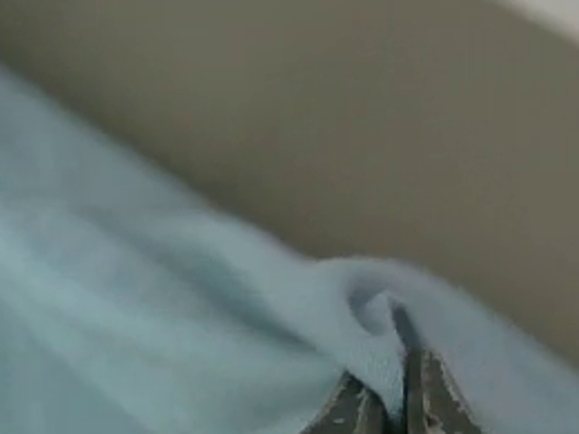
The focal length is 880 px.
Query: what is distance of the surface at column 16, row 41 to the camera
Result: approx. 48.4 cm
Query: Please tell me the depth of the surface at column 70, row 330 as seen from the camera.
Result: approx. 39.4 cm
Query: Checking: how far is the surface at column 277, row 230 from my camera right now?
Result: approx. 43.3 cm
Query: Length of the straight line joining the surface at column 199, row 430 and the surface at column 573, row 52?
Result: approx. 27.6 cm
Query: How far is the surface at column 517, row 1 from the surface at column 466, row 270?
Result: approx. 15.6 cm
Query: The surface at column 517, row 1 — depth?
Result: approx. 46.7 cm
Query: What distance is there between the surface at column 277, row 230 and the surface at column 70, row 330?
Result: approx. 10.6 cm
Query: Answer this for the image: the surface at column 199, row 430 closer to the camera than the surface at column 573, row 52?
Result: yes
